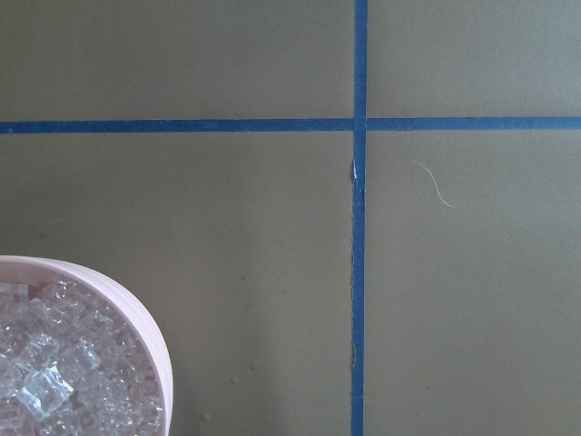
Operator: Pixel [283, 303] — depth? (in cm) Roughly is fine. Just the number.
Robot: 35
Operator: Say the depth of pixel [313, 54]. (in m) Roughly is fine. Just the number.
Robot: 0.34
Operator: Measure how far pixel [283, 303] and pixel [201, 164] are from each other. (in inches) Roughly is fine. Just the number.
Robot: 5
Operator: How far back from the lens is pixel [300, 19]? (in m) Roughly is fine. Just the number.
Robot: 0.34
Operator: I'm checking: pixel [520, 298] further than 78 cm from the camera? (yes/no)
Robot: no
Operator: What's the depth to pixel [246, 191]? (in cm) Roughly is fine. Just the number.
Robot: 35
